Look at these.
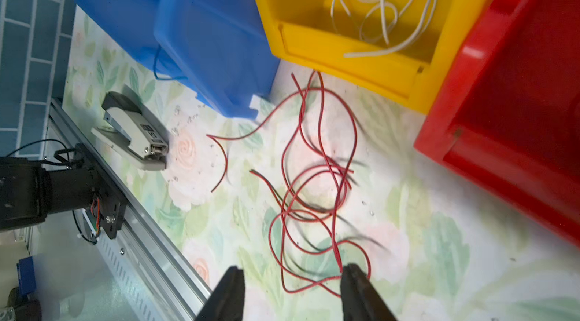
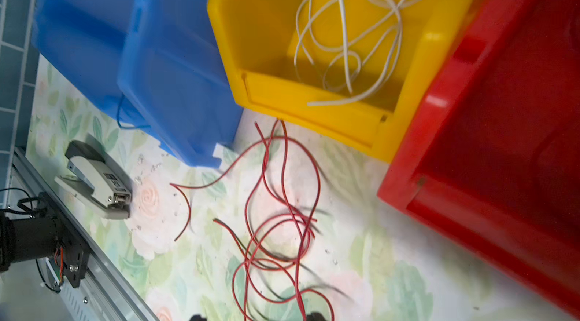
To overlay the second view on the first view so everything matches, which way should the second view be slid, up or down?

up

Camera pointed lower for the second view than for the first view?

no

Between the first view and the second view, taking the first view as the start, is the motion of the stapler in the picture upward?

no

